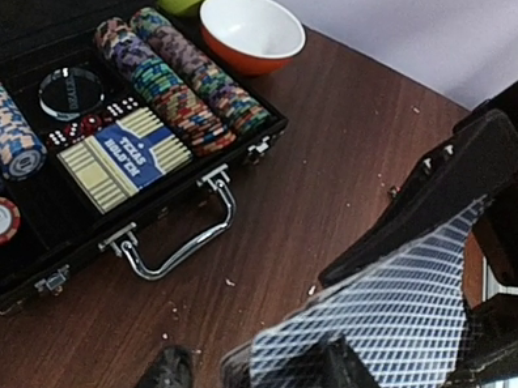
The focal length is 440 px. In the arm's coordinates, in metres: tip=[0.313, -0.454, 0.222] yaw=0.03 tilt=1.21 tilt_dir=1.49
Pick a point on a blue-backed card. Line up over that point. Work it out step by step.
Blue-backed card: pixel (385, 335)
Going straight down, the gripper lands at: (257, 363)
Gap right in the picture ≈ 0.034 m
Gap up in the picture ≈ 0.008 m
Picture right, in the arm's axes = (cos(yaw), sin(yaw)) = (cos(0.03), sin(0.03)) = (1.000, 0.030)
Picture up, in the arm's axes = (-sin(yaw), cos(yaw)) = (-0.030, 1.000)
Move = gap right · picture right + gap up · picture up = 0.034 · (1.000, 0.030) + 0.008 · (-0.030, 1.000) = (0.034, 0.009) m
New position = tip + move = (0.313, -0.454) + (0.034, 0.009) = (0.347, -0.445) m
Distance to move = √(0.034² + 0.009²) = 0.035 m
Lined up before moving (within 0.02 m)? 0.035 ≥ 0.02, so no
